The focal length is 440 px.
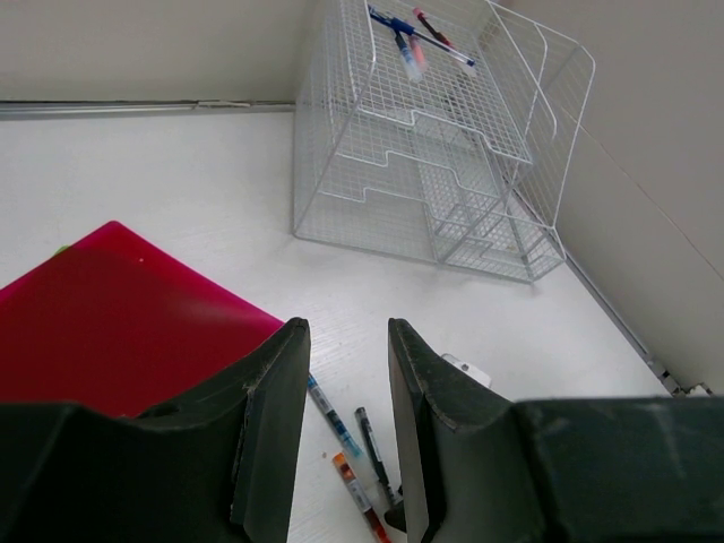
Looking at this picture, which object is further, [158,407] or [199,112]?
[199,112]

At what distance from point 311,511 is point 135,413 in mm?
181

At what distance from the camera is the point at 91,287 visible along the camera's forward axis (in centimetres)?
42.7

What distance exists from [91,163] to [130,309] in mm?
207

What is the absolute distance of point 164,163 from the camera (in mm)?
558

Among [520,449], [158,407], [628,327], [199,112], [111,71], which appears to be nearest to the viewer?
[520,449]

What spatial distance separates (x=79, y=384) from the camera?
1.233 ft

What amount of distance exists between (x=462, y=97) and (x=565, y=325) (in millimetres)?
489

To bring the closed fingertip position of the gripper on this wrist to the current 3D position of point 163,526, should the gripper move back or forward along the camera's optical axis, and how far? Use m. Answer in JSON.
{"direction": "back", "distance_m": 0.098}

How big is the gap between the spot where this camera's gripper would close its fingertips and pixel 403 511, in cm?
33.6

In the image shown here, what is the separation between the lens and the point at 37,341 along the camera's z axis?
0.38 metres

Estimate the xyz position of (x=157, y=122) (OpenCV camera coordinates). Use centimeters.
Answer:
(-27.9, -20.9, 59.2)

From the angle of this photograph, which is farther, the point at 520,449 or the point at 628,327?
the point at 628,327

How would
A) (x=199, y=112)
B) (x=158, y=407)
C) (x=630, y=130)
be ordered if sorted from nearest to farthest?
(x=158, y=407)
(x=199, y=112)
(x=630, y=130)

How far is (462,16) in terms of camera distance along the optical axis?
791mm

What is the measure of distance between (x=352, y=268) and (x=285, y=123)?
279 millimetres

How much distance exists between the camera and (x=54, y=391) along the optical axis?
14.37 inches

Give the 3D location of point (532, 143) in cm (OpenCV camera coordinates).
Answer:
(32.5, -26.2, 85.7)

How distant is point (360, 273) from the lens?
584 mm

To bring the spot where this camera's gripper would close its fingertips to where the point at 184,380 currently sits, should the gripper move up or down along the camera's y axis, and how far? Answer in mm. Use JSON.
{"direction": "down", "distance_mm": 80}

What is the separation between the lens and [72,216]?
46.9 centimetres

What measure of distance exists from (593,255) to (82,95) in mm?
854

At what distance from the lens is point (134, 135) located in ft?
1.85

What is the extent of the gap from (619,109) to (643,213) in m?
0.18

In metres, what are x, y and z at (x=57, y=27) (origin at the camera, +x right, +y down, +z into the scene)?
(-0.342, -0.278, 0.487)

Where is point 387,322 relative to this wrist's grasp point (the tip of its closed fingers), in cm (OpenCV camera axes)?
(3.4, 4.0, 40.7)

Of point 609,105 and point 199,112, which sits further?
point 609,105
